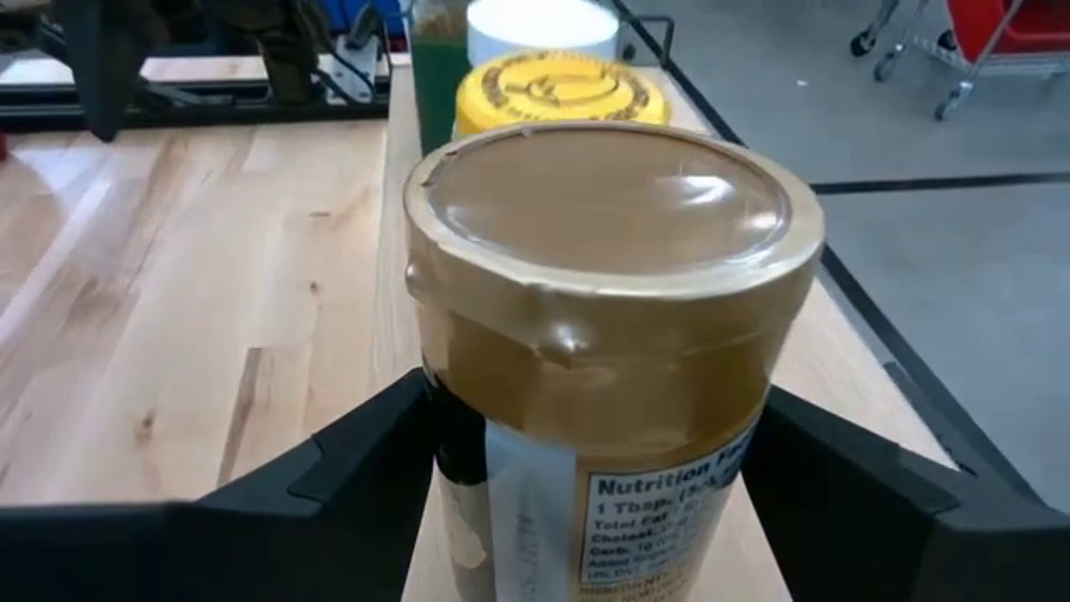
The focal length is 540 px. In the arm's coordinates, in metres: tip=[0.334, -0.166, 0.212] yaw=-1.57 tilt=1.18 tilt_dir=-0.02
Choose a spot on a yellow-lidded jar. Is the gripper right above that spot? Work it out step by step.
Yellow-lidded jar: pixel (537, 84)
Spot straight below the gripper: (590, 397)
Error right in the picture ~ -0.013 m
Error up in the picture ~ 0.054 m
Picture right, in the arm's axes = (cos(yaw), sin(yaw)) = (cos(-1.57), sin(-1.57)) = (0.001, -1.000)
Picture up, in the arm's axes = (-sin(yaw), cos(yaw)) = (1.000, 0.001)
Move = error right * picture right + error up * picture up = -0.013 * (0.001, -1.000) + 0.054 * (1.000, 0.001) = (0.054, 0.013) m
Target = tip + move = (0.334, -0.166) + (0.054, 0.013) = (0.388, -0.153) m
Distance to move = sqrt(0.054**2 + 0.013**2) = 0.056 m
Lined up (within 0.02 m)? 0.056 >= 0.02, so no
